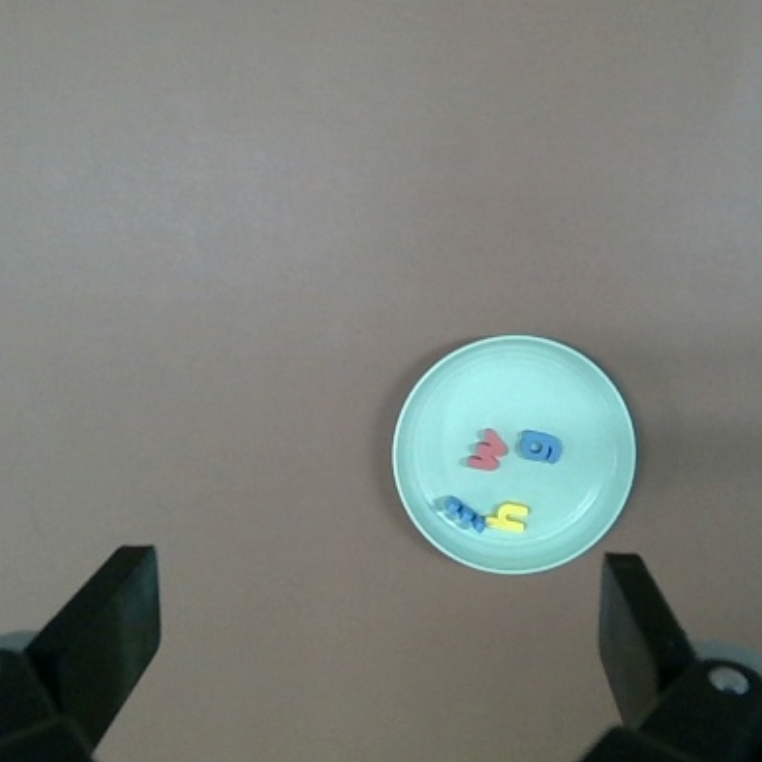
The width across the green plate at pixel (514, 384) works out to 19.7 centimetres.
